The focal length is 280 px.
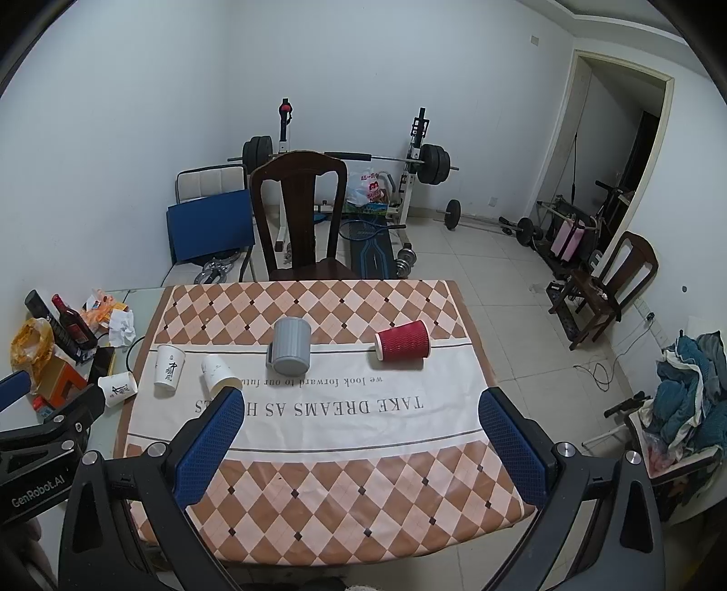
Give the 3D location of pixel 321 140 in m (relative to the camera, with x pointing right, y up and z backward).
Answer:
(-0.335, 1.403, -2.021)

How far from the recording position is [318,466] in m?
0.465

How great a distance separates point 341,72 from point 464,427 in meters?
2.379

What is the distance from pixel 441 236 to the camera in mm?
2510

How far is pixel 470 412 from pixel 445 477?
166mm

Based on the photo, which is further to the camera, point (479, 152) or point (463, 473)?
point (479, 152)

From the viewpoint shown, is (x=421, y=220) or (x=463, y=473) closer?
(x=463, y=473)

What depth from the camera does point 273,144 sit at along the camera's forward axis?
1955mm

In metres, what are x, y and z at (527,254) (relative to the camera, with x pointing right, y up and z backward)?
(1.755, 0.570, -2.542)

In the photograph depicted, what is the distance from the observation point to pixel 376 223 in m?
2.120

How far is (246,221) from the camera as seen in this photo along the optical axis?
132.8 centimetres

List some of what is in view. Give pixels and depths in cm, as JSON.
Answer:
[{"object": "grey mug", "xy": [291, 344], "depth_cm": 55.7}, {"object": "white paper cup", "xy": [216, 374], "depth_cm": 49.9}, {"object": "red paper cup", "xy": [403, 341], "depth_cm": 60.5}]

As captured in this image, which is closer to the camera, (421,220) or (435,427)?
(435,427)

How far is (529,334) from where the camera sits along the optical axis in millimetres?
1762

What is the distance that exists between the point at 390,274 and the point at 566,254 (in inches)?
76.56

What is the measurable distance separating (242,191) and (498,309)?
1867 mm

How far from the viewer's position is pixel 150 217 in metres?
0.975

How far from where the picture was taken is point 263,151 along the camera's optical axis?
5.548 ft
